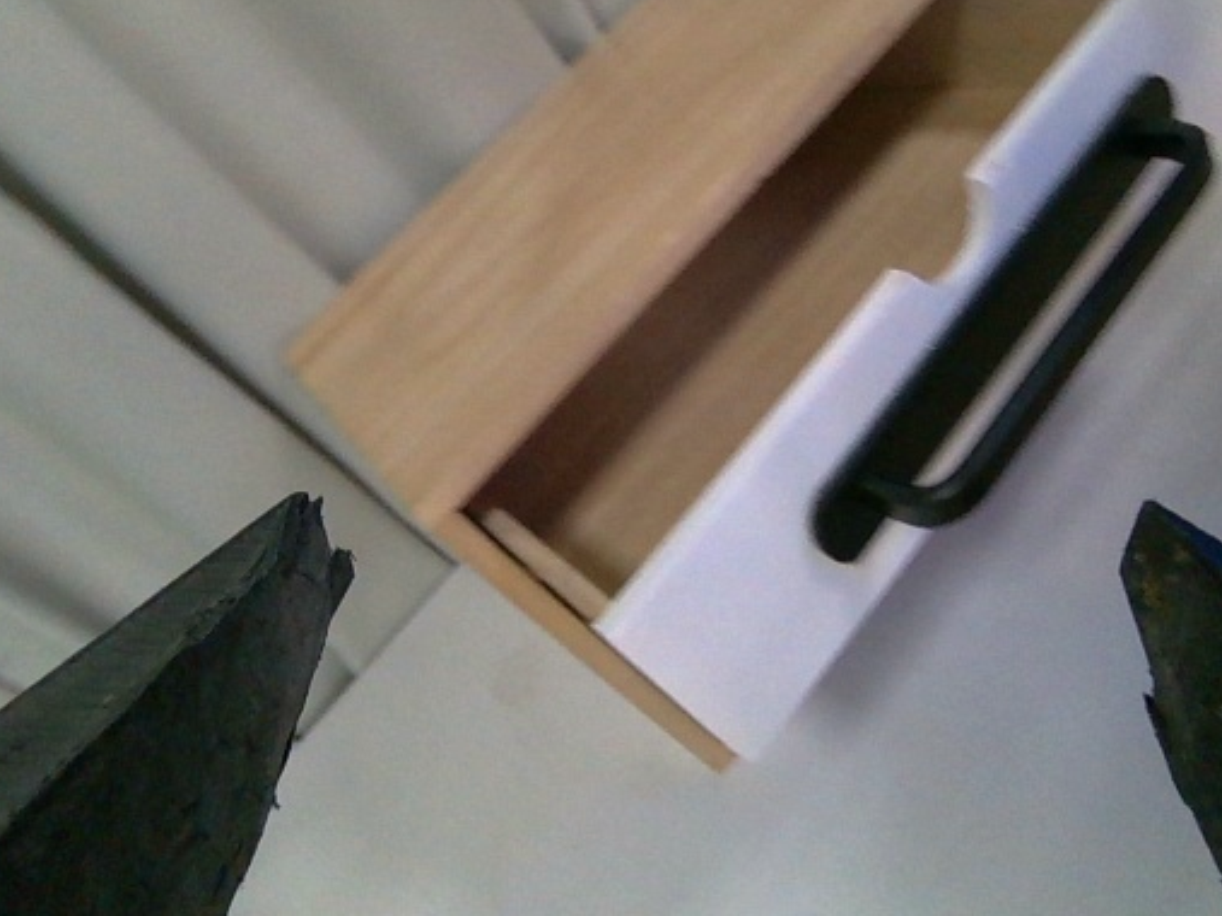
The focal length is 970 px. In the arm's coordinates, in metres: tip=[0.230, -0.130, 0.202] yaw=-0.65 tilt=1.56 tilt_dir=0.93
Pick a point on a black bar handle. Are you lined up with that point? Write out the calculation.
Black bar handle: at (1073, 343)
Where the gripper would land if lowered straight down: (1071, 903)
Gap right in the image ≈ 0.052 m
Gap up in the image ≈ 0.166 m
Image right, in the arm's axes = (cos(yaw), sin(yaw)) = (cos(-0.65), sin(-0.65)) = (0.796, -0.605)
Image up, in the arm's axes = (-sin(yaw), cos(yaw)) = (0.605, 0.796)
Move = gap right * image right + gap up * image up = 0.052 * (0.796, -0.605) + 0.166 * (0.605, 0.796) = (0.142, 0.101) m
New position = tip + move = (0.230, -0.130) + (0.142, 0.101) = (0.372, -0.029) m
Distance to move = sqrt(0.142^2 + 0.101^2) = 0.174 m
Lined up (within 0.02 m)? 0.174 >= 0.02, so no
